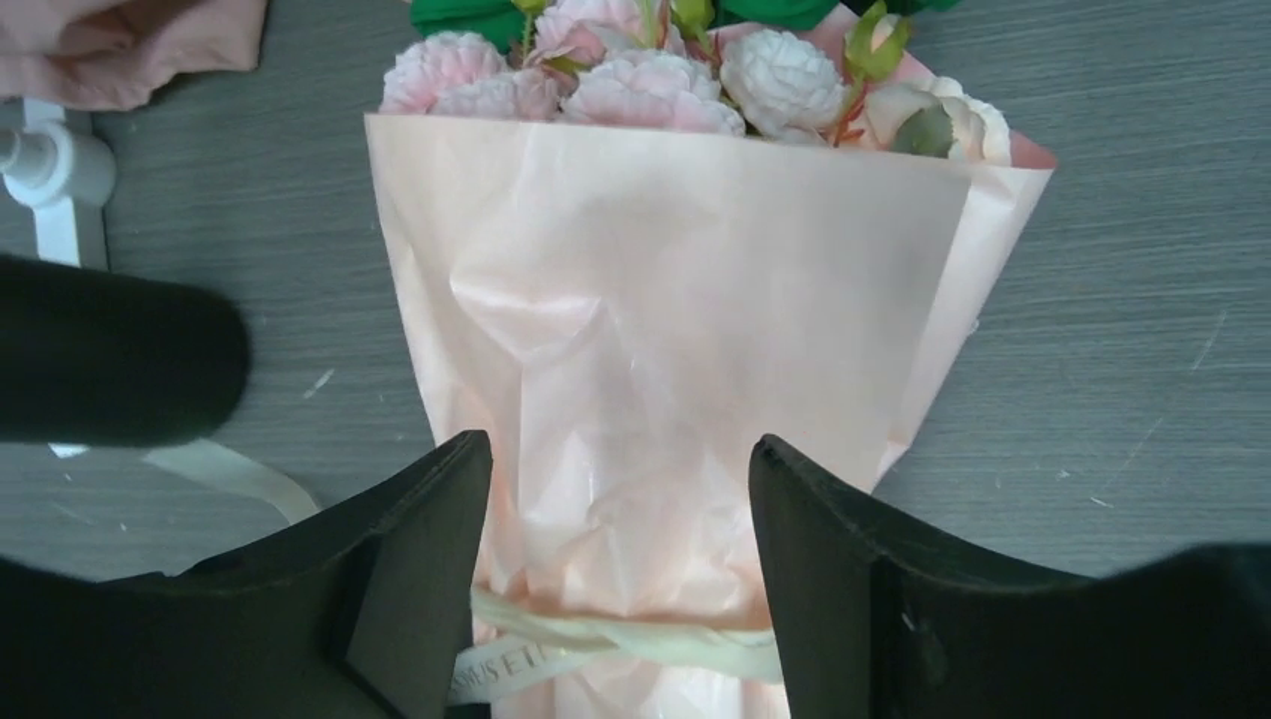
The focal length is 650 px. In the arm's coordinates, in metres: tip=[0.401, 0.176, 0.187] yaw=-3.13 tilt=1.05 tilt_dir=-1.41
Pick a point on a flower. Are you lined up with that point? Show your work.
Flower: pixel (778, 75)
Where the gripper would land, going straight down: (679, 455)
Offset right in the picture ≈ 0.040 m
Offset up in the picture ≈ 0.149 m
Picture right, in the arm's axes = (cos(yaw), sin(yaw)) = (cos(-3.13), sin(-3.13)) = (-1.000, -0.012)
Picture up, in the arm's axes = (-sin(yaw), cos(yaw)) = (0.012, -1.000)
Move = offset right × picture right + offset up × picture up = 0.040 × (-1.000, -0.012) + 0.149 × (0.012, -1.000) = (-0.038, -0.149) m
Target = tip + move = (0.401, 0.176) + (-0.038, -0.149) = (0.363, 0.027) m
Length of the move = √((-0.038)² + (-0.149)²) = 0.154 m
Lined up (within 0.02 m)? 0.154 ≥ 0.02, so no
